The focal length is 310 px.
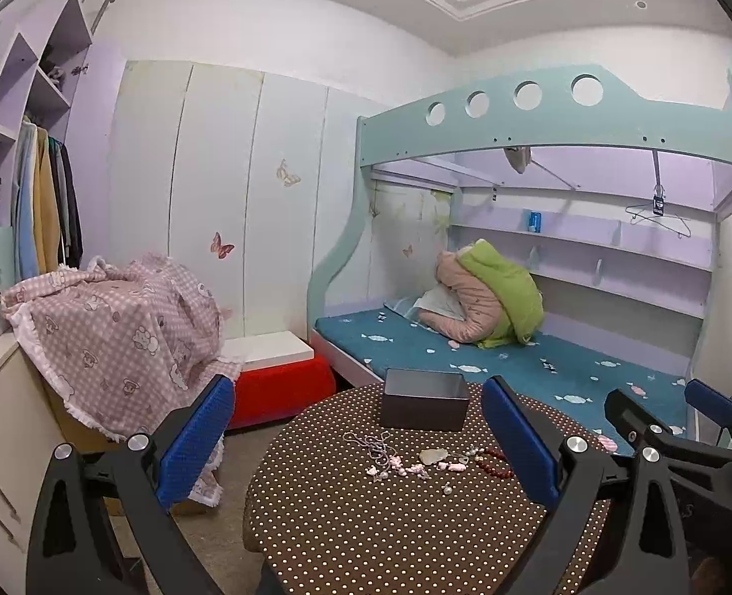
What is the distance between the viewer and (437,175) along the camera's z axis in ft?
6.701

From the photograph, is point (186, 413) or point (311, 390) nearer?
point (186, 413)

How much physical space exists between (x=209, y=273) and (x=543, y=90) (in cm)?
165.9

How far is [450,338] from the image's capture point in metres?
1.638

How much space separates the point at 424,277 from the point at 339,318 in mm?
769

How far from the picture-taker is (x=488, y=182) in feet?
6.402

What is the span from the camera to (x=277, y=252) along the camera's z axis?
1.594 metres

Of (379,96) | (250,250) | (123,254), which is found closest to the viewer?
(123,254)

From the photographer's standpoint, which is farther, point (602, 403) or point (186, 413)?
point (602, 403)

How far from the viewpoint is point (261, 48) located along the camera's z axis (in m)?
1.209

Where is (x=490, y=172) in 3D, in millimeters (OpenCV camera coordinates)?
(906, -891, 1963)

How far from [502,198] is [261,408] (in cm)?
198.9

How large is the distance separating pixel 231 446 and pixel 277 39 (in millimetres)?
2172

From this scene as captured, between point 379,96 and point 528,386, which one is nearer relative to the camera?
point 528,386

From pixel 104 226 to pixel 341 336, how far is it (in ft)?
4.387

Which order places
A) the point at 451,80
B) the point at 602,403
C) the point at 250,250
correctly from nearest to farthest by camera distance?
the point at 602,403, the point at 250,250, the point at 451,80

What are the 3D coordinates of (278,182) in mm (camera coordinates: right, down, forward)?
(-458, -605, 1500)

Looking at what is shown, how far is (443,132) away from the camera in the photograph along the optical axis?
1.161 meters

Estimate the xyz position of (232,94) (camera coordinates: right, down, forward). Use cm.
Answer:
(-67.7, -103.9, 121.4)

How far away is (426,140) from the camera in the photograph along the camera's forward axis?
1.256 meters

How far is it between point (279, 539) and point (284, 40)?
2044 mm

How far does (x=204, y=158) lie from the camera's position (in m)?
1.244

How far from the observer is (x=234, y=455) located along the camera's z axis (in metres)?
1.173
